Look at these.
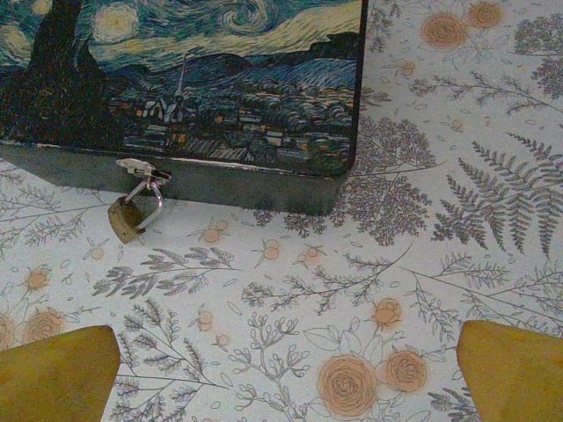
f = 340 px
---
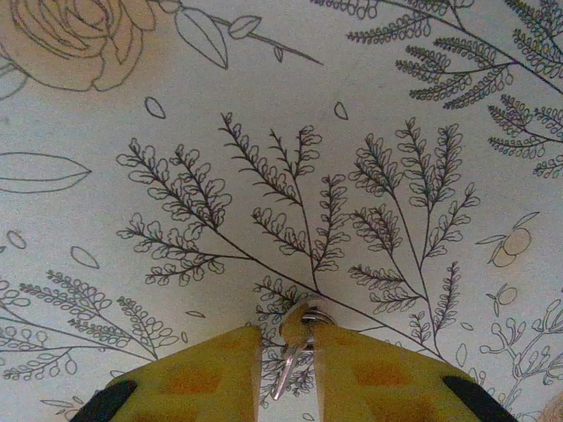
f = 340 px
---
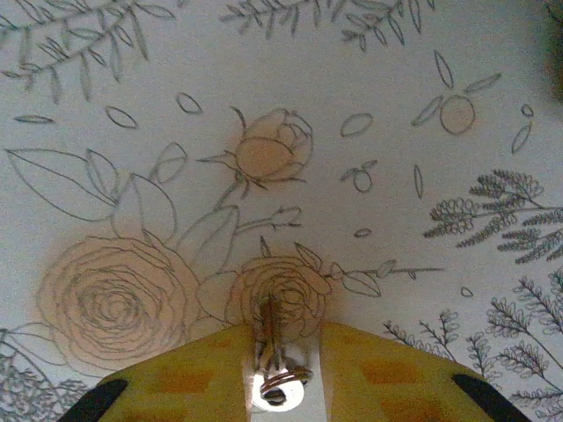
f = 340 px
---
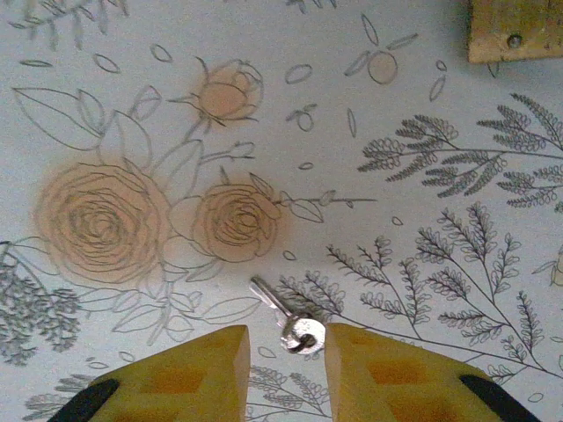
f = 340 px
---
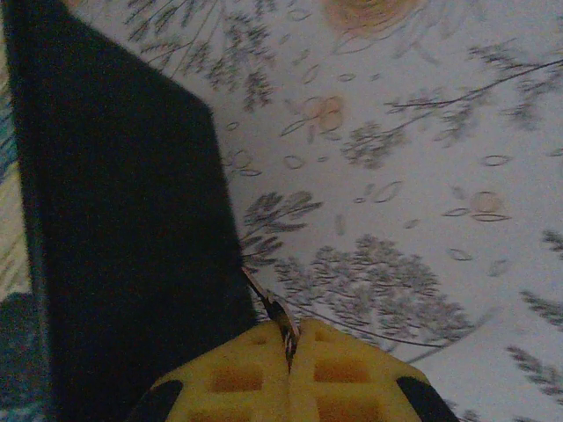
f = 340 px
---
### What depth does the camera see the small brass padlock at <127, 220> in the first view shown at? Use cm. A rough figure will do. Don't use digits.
twenty-four centimetres

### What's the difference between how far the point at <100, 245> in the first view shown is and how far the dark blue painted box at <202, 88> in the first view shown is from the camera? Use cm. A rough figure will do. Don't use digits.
seven centimetres

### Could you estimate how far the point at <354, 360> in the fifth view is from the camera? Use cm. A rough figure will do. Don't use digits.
seven centimetres

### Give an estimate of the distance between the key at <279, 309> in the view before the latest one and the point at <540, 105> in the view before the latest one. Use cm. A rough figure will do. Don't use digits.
eleven centimetres

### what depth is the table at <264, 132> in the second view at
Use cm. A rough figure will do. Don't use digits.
seven centimetres

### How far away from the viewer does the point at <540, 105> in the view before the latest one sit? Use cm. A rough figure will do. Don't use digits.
eleven centimetres

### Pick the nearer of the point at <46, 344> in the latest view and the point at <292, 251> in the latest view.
the point at <46, 344> in the latest view

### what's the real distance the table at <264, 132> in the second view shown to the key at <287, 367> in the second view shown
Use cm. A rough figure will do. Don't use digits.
seven centimetres

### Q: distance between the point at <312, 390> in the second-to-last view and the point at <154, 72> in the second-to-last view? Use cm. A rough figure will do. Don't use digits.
twelve centimetres

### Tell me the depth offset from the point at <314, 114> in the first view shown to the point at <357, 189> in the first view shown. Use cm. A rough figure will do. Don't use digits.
eight centimetres

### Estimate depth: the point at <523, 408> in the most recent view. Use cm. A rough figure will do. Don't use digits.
eleven centimetres

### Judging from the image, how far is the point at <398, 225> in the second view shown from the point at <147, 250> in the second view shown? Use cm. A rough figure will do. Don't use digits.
six centimetres

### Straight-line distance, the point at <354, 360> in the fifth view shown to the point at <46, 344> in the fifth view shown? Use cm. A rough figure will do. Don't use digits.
six centimetres

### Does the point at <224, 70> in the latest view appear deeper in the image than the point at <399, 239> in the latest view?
yes

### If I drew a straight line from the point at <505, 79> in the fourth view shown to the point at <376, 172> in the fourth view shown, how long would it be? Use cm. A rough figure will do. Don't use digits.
five centimetres

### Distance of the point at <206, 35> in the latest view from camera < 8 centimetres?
no

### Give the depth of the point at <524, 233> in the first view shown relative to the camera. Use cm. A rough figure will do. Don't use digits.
twenty-five centimetres

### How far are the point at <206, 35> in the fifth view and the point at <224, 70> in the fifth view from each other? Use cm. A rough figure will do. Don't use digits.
two centimetres

